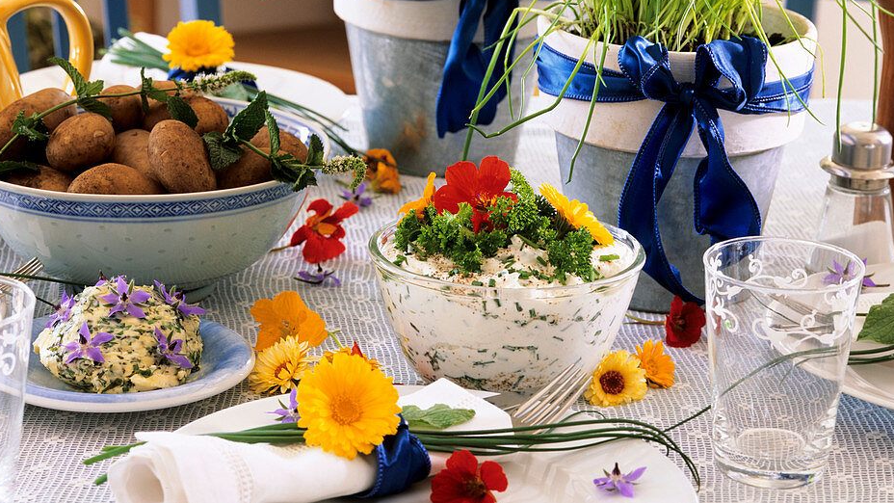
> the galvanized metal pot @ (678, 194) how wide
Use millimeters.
Around 166 mm
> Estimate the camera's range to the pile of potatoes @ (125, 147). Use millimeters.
Around 1080 mm
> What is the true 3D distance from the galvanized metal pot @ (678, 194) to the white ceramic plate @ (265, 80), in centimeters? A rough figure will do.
Around 46 cm
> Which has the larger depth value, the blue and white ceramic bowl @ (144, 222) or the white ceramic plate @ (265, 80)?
The white ceramic plate
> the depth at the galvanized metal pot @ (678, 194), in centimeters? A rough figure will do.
Around 109 cm
